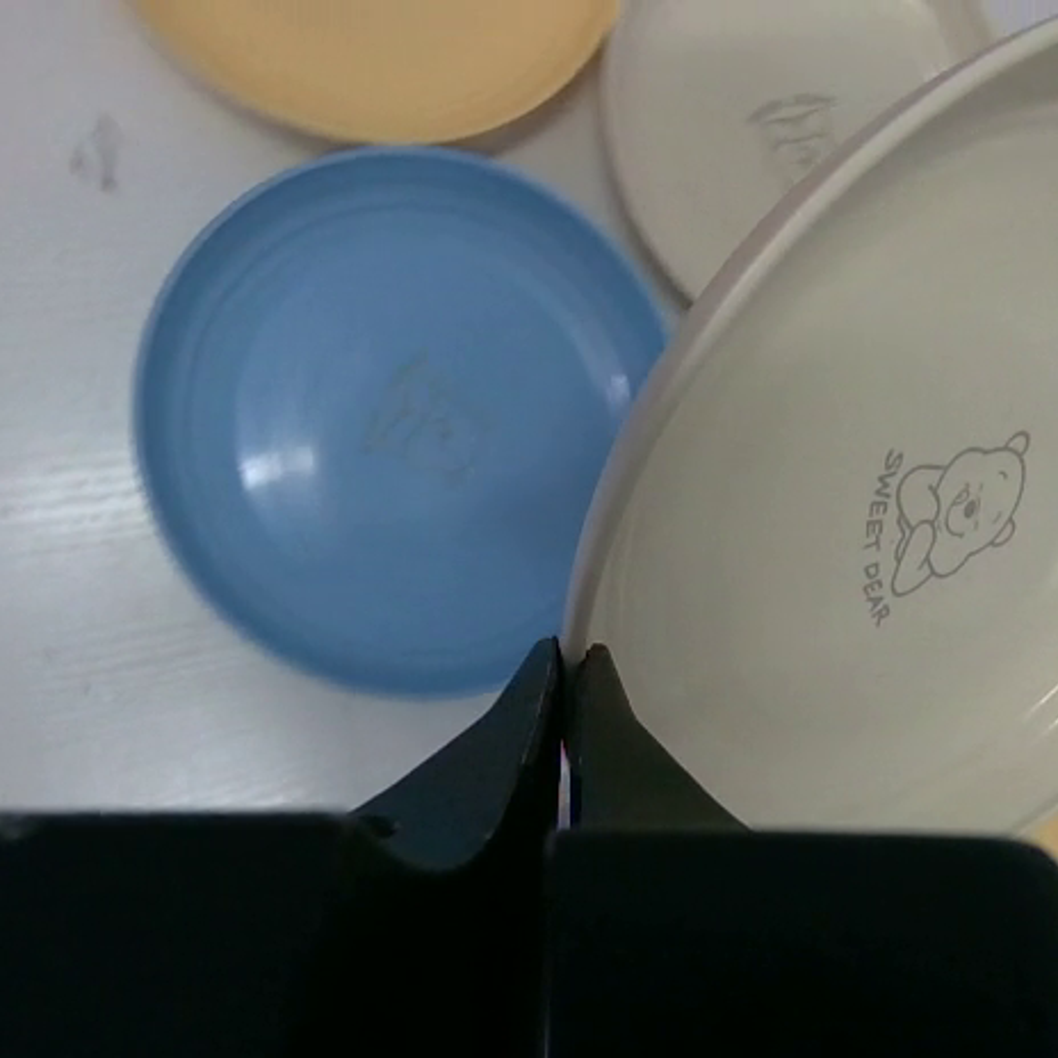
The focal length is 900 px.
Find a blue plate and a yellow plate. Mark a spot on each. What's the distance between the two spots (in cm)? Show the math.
Blue plate: pixel (400, 352), depth: about 33.8 cm
Yellow plate: pixel (345, 69), depth: about 32.7 cm
Offset in the image plane: about 10.4 cm
Depth offset = 33.8 - 32.7 = 1.1 cm
Distance = sqrt(offset in the image plane^2 + depth offset^2) = sqrt(10.4^2 + 1.1^2) = 10.5 cm
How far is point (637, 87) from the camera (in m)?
0.366
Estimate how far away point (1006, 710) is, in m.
0.224
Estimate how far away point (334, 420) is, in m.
0.333
